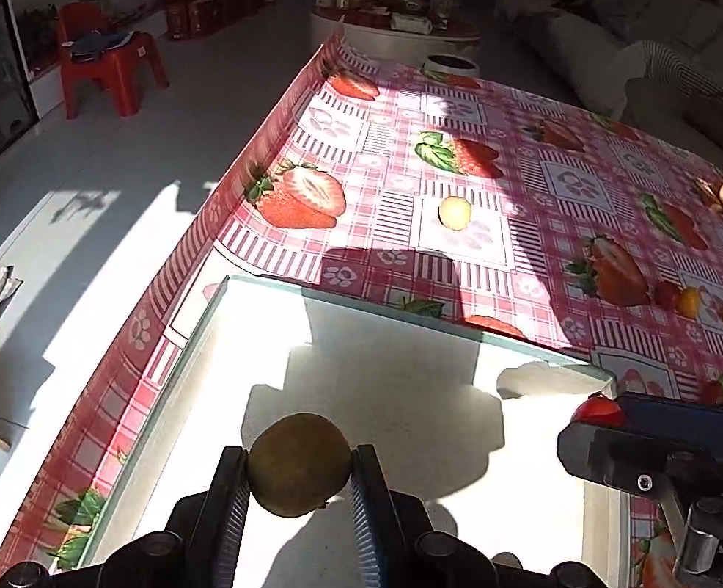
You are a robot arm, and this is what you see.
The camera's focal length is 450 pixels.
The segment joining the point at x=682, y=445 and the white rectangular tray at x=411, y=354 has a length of 0.146 m.
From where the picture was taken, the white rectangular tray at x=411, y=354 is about 0.227 m away.
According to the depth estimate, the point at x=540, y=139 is 0.470 m from the camera.
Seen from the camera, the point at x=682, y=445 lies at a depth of 0.096 m.
